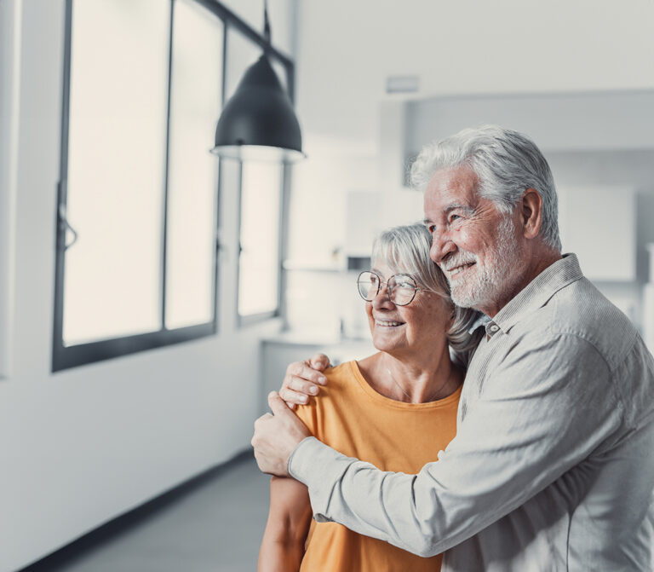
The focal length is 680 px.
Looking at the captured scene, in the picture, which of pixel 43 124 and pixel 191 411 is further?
pixel 191 411

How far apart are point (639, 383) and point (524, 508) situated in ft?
0.87

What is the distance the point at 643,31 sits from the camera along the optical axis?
4766 mm

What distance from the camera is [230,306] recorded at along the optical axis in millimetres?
4770

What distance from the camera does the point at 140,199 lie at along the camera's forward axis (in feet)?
12.7

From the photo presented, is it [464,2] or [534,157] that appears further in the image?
[464,2]

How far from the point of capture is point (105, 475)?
3.41m

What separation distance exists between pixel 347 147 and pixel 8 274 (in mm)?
3386

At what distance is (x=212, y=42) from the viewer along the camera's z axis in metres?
4.63

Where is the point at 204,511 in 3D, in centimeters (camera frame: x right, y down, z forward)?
(-70, 130, 390)

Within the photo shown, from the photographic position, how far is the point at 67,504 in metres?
3.14

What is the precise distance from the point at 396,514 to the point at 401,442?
0.40 meters

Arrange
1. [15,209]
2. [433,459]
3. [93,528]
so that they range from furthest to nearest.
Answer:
1. [93,528]
2. [15,209]
3. [433,459]

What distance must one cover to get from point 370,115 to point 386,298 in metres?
4.21

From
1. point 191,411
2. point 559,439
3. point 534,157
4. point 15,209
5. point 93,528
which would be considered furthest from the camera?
point 191,411

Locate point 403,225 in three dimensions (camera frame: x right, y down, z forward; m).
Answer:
(0.17, -0.14, 1.52)

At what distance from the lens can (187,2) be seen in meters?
4.16

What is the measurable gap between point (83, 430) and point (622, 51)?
4.29m

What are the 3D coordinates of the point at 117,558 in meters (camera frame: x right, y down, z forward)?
(-0.99, 1.29, 3.20)

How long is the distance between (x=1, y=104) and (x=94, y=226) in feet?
2.90

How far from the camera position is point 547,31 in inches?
193

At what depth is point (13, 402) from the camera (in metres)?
2.77

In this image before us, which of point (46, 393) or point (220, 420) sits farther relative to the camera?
point (220, 420)
